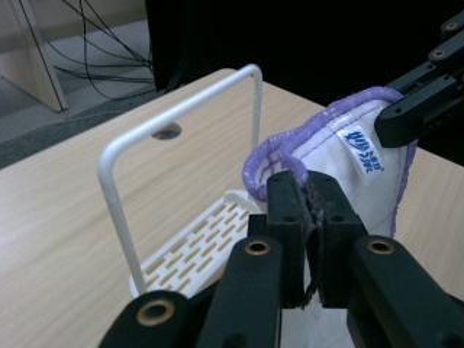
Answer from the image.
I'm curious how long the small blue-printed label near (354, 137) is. 26mm
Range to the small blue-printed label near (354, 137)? 143mm
